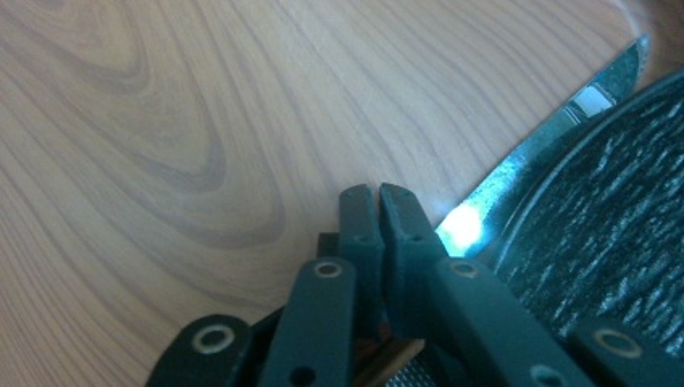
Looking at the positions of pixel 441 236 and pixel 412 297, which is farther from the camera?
pixel 441 236

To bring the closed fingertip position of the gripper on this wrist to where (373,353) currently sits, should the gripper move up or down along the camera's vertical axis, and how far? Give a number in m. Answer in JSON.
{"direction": "down", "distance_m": 0.033}

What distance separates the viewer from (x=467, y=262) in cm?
7.1

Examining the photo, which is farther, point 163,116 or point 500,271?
point 163,116

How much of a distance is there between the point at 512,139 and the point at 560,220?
1.23 inches

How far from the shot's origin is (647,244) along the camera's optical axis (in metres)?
0.095

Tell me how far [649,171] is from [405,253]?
0.241 ft

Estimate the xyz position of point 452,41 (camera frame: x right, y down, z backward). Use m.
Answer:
(0.037, -0.050, -0.115)

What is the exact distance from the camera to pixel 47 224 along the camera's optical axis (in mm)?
121

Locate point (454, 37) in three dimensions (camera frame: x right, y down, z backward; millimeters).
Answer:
(37, -51, -115)

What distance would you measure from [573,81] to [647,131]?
2.9cm

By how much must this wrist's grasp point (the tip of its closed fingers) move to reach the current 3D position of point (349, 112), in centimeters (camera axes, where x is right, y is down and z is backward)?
(-0.6, -3.3, -0.3)

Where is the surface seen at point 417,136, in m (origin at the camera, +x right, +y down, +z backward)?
(0.024, -0.018, -0.113)

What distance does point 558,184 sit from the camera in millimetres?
90

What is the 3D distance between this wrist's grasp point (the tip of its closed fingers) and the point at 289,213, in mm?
26

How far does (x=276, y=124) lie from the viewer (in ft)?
0.384

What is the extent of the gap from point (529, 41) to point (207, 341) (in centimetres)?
12.5

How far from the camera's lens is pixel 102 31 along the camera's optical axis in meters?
0.126

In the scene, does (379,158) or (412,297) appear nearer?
(412,297)

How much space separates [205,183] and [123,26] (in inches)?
2.60

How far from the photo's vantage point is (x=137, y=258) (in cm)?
11.7

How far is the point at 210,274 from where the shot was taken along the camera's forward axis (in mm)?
115

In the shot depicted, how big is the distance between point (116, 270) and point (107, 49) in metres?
0.079

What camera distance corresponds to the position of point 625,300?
0.311 ft

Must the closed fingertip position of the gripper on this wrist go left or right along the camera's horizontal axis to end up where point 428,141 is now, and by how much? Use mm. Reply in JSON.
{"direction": "right", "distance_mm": 19}
